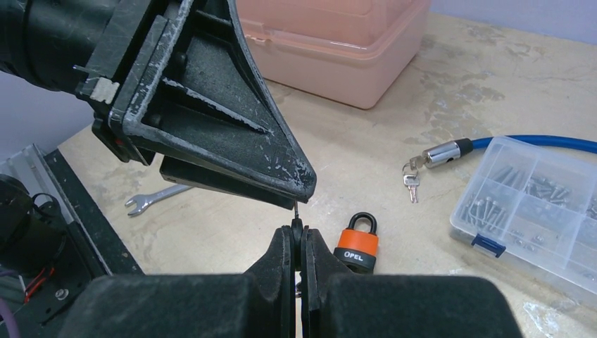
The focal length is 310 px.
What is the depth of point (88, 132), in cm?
59.5
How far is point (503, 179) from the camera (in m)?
0.329
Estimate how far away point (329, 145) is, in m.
0.458
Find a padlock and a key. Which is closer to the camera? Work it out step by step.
Padlock: pixel (355, 251), depth ≈ 32.7 cm
Key: pixel (411, 179), depth ≈ 39.4 cm
Comparison: 32.7 < 39.4
Closer to the camera: padlock
